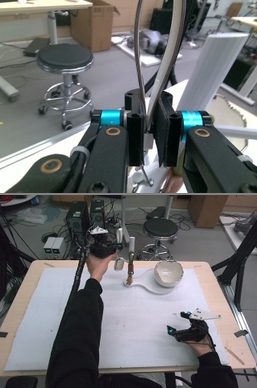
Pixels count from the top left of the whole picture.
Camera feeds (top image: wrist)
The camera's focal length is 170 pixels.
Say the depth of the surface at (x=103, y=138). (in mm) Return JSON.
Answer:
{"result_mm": 68}
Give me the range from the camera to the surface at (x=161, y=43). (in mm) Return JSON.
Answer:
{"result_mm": 2184}
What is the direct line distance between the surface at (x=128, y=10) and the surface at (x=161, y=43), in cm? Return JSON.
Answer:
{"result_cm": 97.7}
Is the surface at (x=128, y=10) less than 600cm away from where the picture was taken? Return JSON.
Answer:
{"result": true}
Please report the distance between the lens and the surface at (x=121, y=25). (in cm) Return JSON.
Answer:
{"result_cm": 280.7}
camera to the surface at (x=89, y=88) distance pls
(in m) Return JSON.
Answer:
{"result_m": 1.523}
